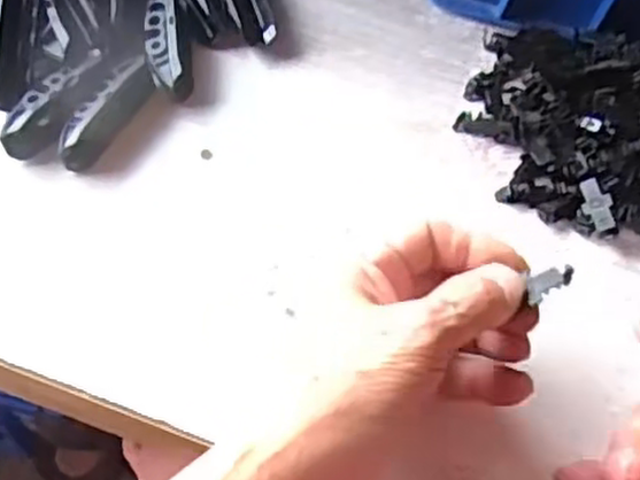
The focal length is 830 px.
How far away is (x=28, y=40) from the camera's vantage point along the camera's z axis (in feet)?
1.356

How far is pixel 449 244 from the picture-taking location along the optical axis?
0.346 meters

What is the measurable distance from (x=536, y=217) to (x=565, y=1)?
0.126 m

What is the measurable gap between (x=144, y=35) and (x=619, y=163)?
0.250m

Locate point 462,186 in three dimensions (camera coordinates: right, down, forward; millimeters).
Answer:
(72, -27, 434)

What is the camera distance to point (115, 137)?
415 mm

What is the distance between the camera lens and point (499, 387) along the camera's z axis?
34.4cm

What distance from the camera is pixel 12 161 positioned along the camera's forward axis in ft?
1.318

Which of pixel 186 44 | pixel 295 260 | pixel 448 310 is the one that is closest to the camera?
pixel 448 310

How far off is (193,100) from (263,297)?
0.385 feet

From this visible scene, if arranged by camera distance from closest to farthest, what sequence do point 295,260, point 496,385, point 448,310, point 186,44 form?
1. point 448,310
2. point 496,385
3. point 295,260
4. point 186,44

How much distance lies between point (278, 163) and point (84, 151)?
0.324 ft

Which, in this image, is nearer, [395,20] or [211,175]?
[211,175]

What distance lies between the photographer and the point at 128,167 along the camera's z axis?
41.1 centimetres

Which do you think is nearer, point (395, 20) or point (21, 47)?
point (21, 47)

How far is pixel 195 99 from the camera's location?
0.433 m

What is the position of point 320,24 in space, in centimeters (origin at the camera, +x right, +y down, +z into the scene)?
(0.0, -12.2, 47.2)

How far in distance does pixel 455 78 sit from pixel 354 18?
0.067 m

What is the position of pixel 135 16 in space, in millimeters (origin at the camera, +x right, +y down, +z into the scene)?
(-99, -120, 434)

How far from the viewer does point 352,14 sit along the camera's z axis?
480 mm

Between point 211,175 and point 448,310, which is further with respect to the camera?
point 211,175

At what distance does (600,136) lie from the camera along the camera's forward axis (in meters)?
0.433

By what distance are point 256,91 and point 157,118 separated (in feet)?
0.185
